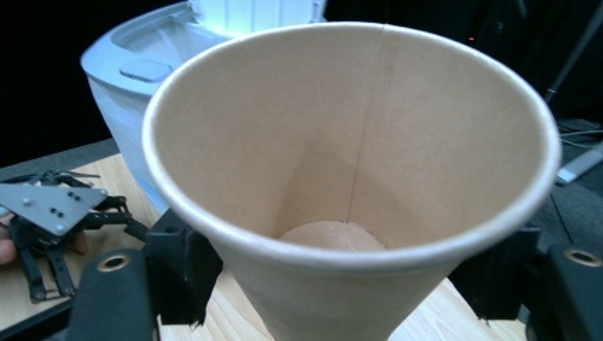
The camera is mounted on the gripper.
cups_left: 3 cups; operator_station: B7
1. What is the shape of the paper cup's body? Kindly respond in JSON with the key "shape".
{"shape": "tapered cylinder, wider at the rim than at the base"}
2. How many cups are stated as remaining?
There are 3 cups remaining.
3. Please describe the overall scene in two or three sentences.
A paper cup, open at the top and empty, is seen from close range between dark gripper parts above a light wooden surface. Behind it stands a pale container with a grey rim and a raised white lid, and at the left a hand is partly visible beside a black and grey mechanical device. The background is mostly dark.
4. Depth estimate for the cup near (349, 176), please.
0.14 m
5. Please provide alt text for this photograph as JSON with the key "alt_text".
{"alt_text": "Close view into an empty paper cup between dark gripper parts, with a pale lidded container behind it."}
